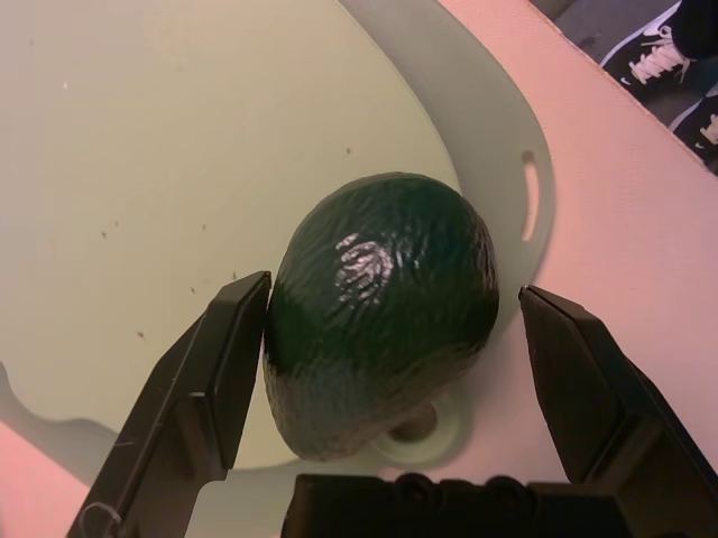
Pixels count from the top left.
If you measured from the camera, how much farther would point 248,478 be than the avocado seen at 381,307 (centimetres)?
7.6 centimetres
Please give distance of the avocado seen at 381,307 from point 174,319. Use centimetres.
10.1 centimetres
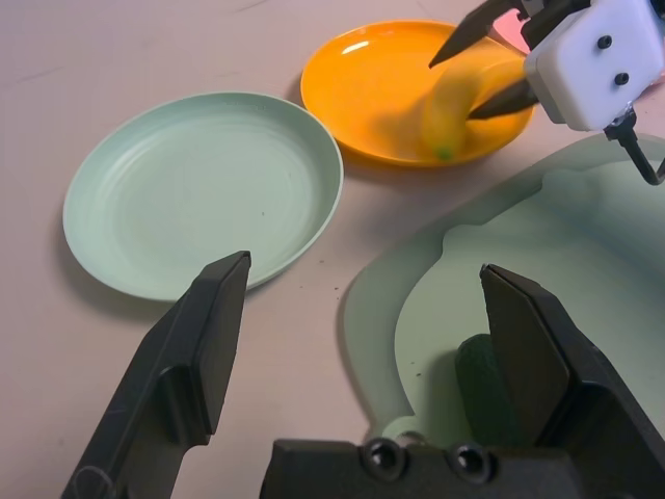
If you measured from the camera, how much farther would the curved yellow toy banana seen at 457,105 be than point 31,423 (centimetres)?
7.2 centimetres
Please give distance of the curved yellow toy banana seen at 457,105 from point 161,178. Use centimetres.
24.2 centimetres
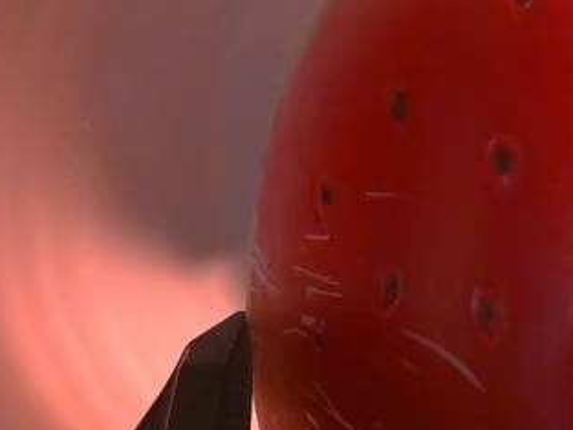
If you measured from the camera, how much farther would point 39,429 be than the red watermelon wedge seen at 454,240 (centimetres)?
5.5 centimetres
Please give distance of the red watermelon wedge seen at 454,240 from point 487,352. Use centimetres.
1.3 centimetres
